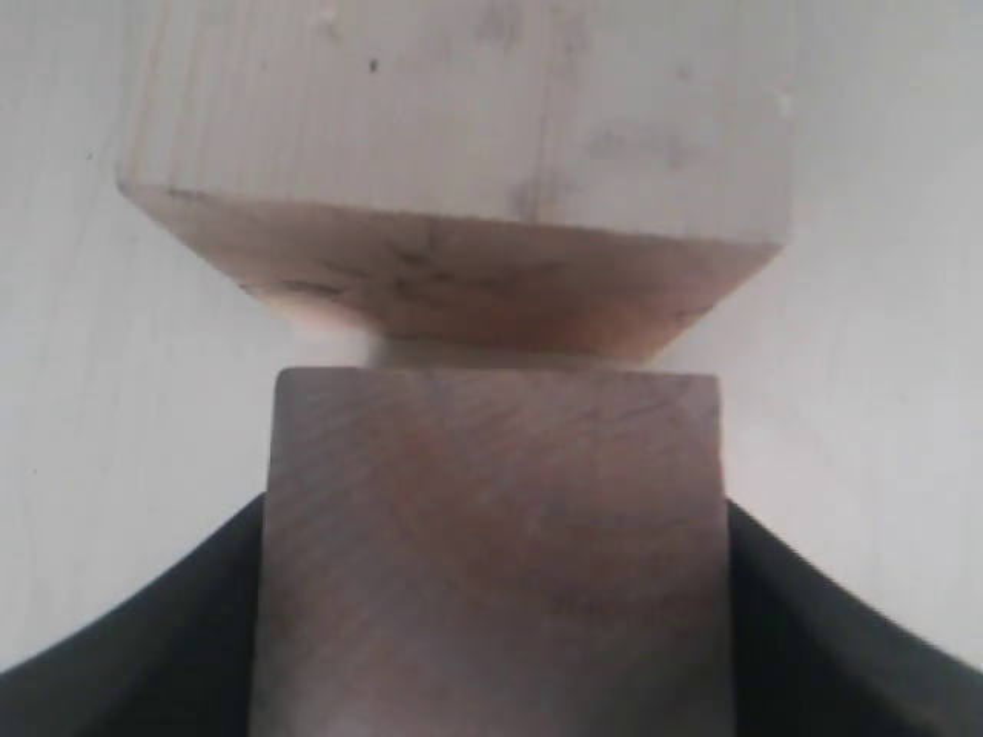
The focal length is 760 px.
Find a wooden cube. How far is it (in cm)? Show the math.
Position in the image: (550, 175)
Endpoints: (120, 178), (788, 178)
Apparent size = 788 - 120 = 668 px
Physical size ≈ 7.3 cm
Depth = focal length * physical size / apparent size = 760 * 7.3 / 668 = 8.3 cm
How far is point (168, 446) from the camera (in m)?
0.163
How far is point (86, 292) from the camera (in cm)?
17.0
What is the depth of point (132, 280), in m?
0.170
